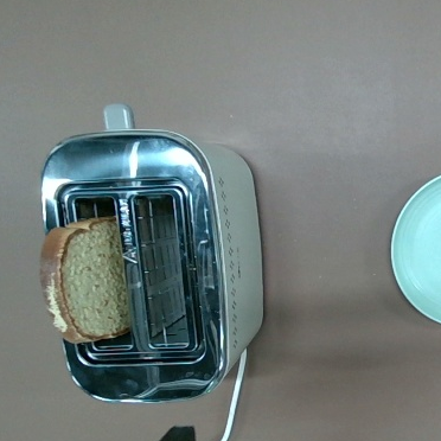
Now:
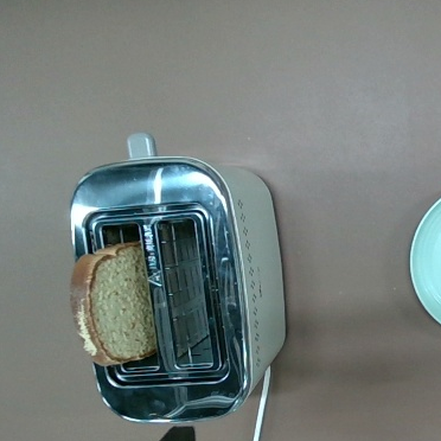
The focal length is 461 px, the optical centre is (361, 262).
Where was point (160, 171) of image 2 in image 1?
[137, 144]
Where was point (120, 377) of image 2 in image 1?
[91, 355]
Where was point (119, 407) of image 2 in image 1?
[89, 386]
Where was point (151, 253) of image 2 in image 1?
[126, 228]
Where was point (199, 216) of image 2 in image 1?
[178, 192]
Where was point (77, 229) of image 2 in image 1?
[48, 201]
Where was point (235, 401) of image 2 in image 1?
[210, 382]
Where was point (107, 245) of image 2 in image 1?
[80, 219]
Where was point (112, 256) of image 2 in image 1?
[85, 230]
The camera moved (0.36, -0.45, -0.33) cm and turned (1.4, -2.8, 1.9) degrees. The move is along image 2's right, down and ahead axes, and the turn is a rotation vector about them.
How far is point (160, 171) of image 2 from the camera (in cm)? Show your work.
In image 1: (137, 144)
Lens distortion: small
With the camera's turn undone = (137, 144) rotated by (-1.4, 2.8, -1.9) degrees = (162, 165)
Disparity in y = 165 − 171 = -6 px, too small to triangulate
Estimated depth ≈ 40.5 cm
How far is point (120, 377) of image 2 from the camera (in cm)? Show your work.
In image 1: (91, 355)
Lens distortion: small
With the camera's turn undone = (91, 355) rotated by (-1.4, 2.8, -1.9) degrees = (122, 373)
Disparity in y = 373 − 377 = -4 px, too small to triangulate
Estimated depth ≈ 42.9 cm
